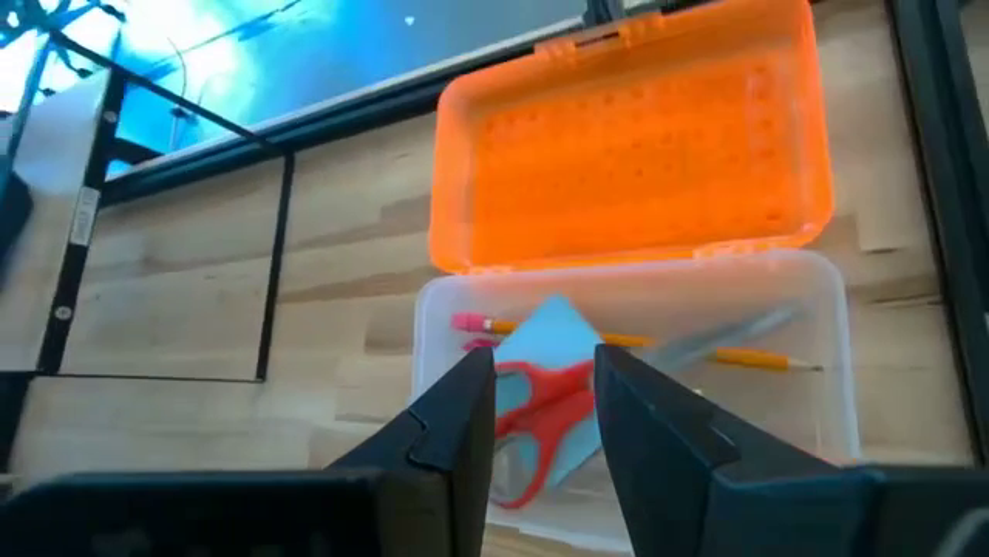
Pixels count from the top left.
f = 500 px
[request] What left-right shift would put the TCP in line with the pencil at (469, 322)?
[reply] 3.4cm to the left
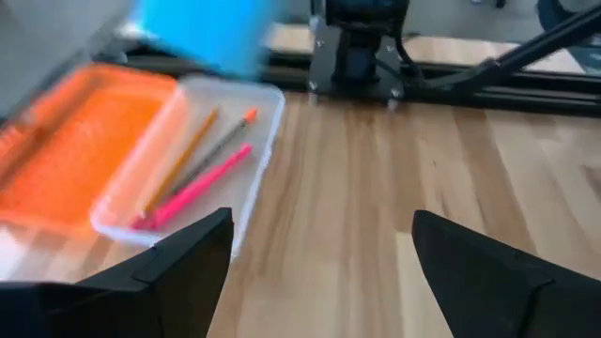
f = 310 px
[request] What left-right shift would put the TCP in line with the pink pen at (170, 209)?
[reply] 14.1cm to the left
